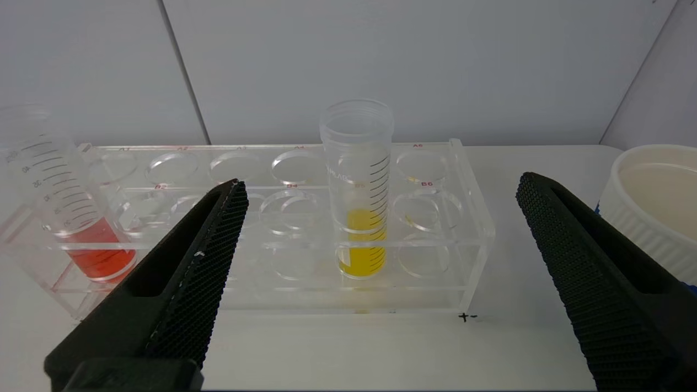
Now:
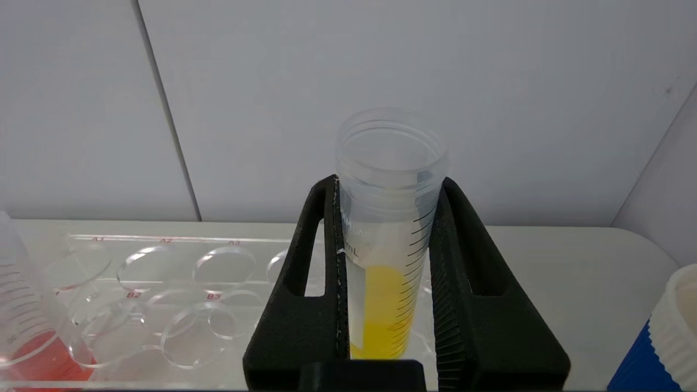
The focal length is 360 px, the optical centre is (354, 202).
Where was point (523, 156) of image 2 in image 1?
[512, 68]
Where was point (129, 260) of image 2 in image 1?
[152, 165]
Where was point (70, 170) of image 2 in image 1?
[95, 85]
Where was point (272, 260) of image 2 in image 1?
[275, 161]
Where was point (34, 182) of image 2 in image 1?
[64, 97]
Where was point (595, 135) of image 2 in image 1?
[583, 46]
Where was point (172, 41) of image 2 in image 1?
out of view
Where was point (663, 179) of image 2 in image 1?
[646, 89]
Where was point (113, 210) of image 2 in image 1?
[135, 125]
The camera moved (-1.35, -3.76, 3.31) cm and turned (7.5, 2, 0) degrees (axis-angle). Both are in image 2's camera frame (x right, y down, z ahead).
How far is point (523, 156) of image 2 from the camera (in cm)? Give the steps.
Same point in image 1: (512, 68)
Lens distortion: small
Corrected for the turn = (512, 68) rotated by (-7.5, -2, 0) degrees = (492, 121)
Parallax in y = 121 - 156 = -35 px
Pixels from centre = 121 - 202 = -81 px
Depth = (focal length * move down - pixels from centre * move ahead) / parallax = (360 * (-3.76) - (-81) * 3.31) / (-35) = (-1353.6 - (-268.11)) / (-35) = -1085.49 / (-35) = 31.0 cm
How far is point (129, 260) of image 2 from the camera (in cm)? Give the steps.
Same point in image 1: (152, 165)
Lens distortion: small
Corrected for the turn = (152, 165) rotated by (-7.5, -2, 0) degrees = (136, 212)
Parallax in y = 212 - 260 = -48 px
Pixels from centre = 212 - 202 = 10 px
Depth = (focal length * move down - pixels from centre * move ahead) / parallax = (360 * (-3.76) - 10 * 3.31) / (-48) = (-1353.6 - 33.1) / (-48) = -1386.7 / (-48) = 28.9 cm
